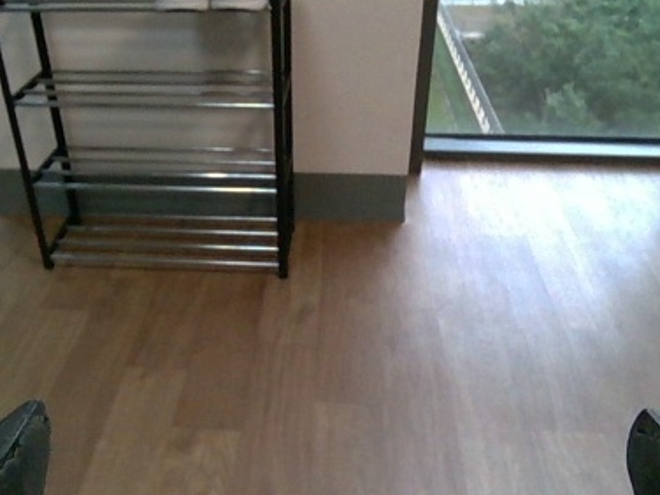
### how far away is the spot at pixel (x=434, y=20) from the camera in this shot
(in cm) Reply in plain English.
The depth is 137 cm.

### Nearer to camera: the spot at pixel (x=627, y=230), or the spot at pixel (x=30, y=265)? Reply in plain English.
Should be the spot at pixel (x=30, y=265).

### Give an estimate of the distance between the spot at pixel (x=536, y=380) and the spot at pixel (x=67, y=392). (in cm) Reply in plain English.
Straight line: 70 cm.

